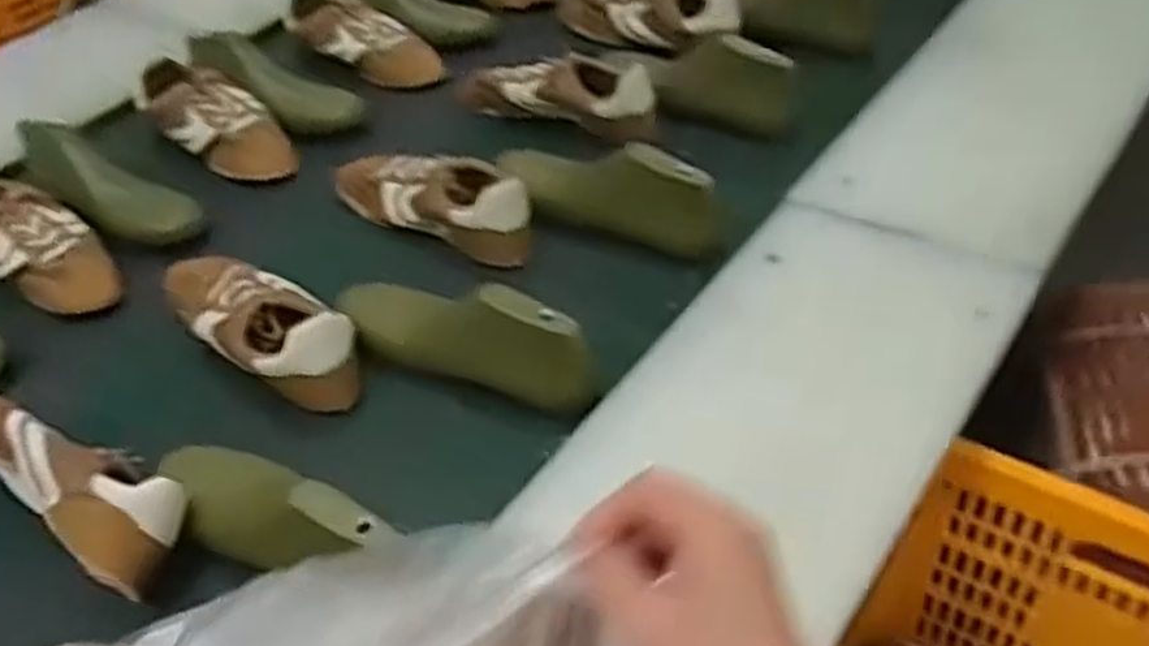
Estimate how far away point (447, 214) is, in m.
1.003
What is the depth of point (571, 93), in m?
1.114
